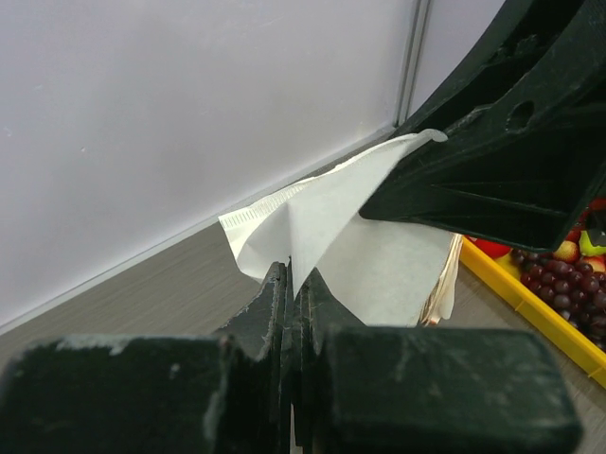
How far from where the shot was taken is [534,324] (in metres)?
0.575

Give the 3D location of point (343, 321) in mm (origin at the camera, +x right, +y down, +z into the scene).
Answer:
(9, 22, 88)

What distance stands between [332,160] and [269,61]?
0.299 metres

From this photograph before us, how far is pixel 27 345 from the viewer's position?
1.945 feet

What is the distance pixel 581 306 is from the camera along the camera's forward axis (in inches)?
20.44

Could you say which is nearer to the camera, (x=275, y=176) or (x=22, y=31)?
(x=22, y=31)

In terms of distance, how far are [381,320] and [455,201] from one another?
5.7 centimetres

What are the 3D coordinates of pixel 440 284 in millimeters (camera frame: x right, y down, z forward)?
(195, 79, 528)

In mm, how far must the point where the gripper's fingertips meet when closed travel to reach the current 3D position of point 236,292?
516

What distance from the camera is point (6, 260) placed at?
0.574 metres

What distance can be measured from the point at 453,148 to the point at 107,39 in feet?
1.712

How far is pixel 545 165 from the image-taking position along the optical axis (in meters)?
0.123

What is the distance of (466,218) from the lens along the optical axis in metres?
0.151

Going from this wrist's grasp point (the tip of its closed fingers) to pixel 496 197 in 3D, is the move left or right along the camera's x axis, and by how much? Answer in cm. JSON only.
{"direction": "right", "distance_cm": 7.6}

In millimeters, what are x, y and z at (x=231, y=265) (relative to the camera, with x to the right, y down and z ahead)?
(-133, 67, 683)

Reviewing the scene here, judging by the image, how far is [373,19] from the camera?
73.5 centimetres

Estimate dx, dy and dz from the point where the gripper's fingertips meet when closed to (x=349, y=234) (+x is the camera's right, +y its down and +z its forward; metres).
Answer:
(0.023, -0.016, 0.010)

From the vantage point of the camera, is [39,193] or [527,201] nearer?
[527,201]

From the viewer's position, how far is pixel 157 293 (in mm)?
649

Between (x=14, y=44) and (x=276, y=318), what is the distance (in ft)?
1.750

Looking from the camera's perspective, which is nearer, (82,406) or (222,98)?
(82,406)

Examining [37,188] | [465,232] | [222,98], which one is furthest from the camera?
[222,98]

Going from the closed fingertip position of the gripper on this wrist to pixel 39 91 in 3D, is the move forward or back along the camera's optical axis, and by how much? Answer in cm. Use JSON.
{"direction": "forward", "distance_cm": 32.3}

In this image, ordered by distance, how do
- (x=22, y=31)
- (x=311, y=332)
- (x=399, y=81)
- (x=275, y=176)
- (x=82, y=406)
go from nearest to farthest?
(x=82, y=406), (x=311, y=332), (x=22, y=31), (x=275, y=176), (x=399, y=81)

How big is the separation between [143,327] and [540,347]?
657 mm

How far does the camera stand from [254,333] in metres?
0.081

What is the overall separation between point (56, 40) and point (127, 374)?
0.567 meters
